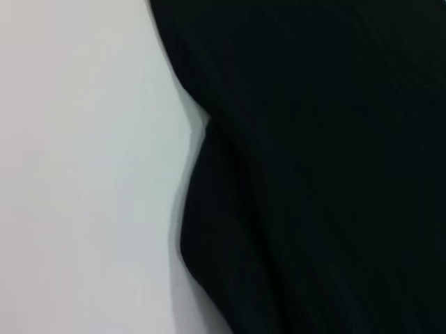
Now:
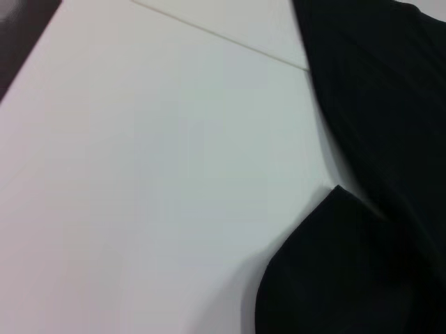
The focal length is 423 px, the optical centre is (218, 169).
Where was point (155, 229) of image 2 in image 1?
out of view
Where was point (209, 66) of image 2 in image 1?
out of view
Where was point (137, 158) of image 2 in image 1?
out of view
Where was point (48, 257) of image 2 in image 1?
out of view
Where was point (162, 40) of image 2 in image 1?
out of view
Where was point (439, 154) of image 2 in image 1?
[291, 56]
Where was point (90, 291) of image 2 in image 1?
out of view
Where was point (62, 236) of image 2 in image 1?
out of view
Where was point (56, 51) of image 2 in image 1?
out of view
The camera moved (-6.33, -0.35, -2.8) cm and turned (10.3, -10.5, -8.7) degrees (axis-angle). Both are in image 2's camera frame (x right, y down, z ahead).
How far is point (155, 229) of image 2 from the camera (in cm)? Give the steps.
In image 1: out of view, so can't triangulate
Estimated depth: about 23.8 cm
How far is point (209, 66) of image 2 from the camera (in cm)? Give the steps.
In image 1: out of view, so can't triangulate
Estimated depth: about 35.5 cm
